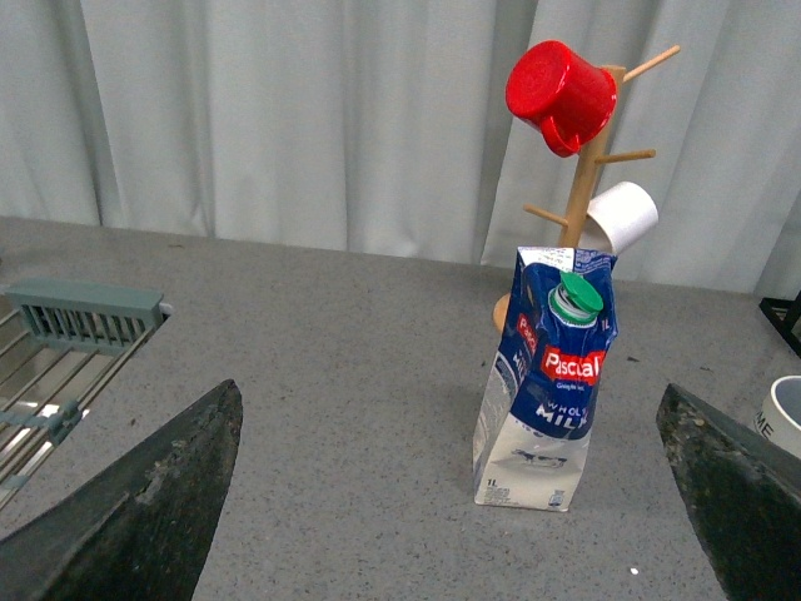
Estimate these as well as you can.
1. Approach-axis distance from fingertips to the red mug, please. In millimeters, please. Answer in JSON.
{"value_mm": 354}
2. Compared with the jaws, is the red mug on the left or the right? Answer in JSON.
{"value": "right"}
